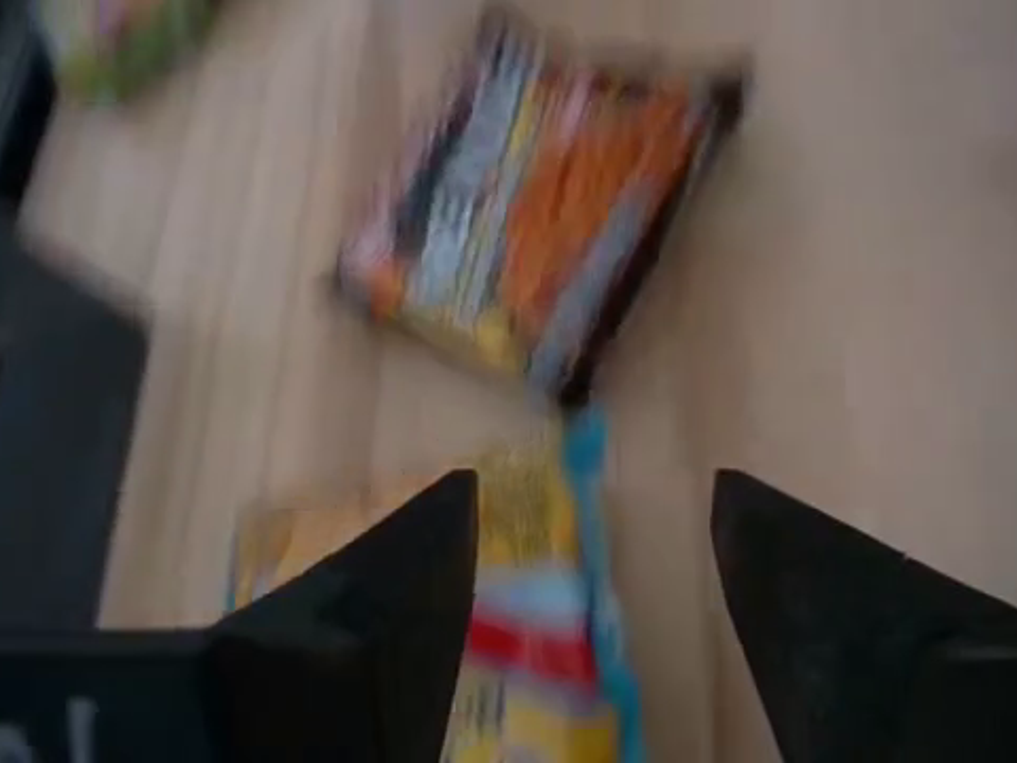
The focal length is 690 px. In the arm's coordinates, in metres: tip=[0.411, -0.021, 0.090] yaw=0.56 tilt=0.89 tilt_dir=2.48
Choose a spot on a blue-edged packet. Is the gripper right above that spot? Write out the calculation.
Blue-edged packet: pixel (539, 605)
Where the gripper would land: (715, 600)
Gap right in the image ~ -0.037 m
Gap up in the image ~ -0.004 m
Image right, in the arm's axes = (cos(yaw), sin(yaw)) = (cos(0.56), sin(0.56)) = (0.847, 0.531)
Image up, in the arm's axes = (-sin(yaw), cos(yaw)) = (-0.531, 0.847)
Move = gap right * image right + gap up * image up = -0.037 * (0.847, 0.531) + (-0.004) * (-0.531, 0.847) = (-0.029, -0.023) m
Target = tip + move = (0.411, -0.021) + (-0.029, -0.023) = (0.382, -0.044) m
Distance to move = sqrt((-0.029)**2 + (-0.023)**2) = 0.037 m
Lined up (within 0.02 m)? 0.037 >= 0.02, so no
